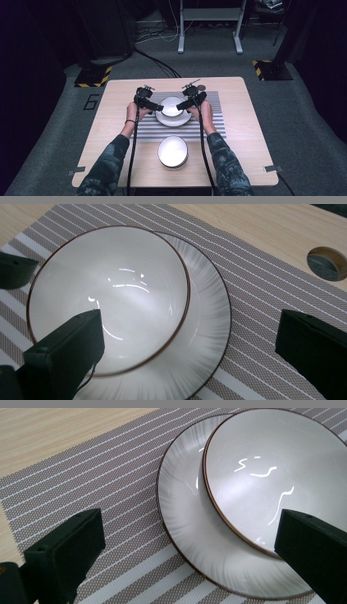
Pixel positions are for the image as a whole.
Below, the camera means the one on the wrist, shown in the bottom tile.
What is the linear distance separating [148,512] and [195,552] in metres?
0.064

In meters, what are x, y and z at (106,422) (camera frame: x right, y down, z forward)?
(-0.083, -0.104, 0.218)

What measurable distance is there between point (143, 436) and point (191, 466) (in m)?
0.073

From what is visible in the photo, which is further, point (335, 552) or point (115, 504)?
point (115, 504)

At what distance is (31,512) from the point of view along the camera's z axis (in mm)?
176

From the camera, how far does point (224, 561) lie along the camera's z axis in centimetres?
15.6

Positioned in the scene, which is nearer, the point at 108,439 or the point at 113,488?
the point at 113,488

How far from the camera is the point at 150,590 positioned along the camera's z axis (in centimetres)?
15.9

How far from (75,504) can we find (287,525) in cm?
18.4

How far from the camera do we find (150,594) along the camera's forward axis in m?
0.158

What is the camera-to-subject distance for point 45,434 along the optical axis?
207 millimetres

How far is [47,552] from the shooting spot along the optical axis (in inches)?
2.16

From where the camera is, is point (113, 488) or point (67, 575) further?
point (113, 488)

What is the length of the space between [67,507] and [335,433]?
34.2cm

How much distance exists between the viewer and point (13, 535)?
16.7 cm

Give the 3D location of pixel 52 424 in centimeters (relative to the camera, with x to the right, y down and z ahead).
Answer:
(-14.6, -9.9, 21.3)

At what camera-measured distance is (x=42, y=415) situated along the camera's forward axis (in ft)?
0.710
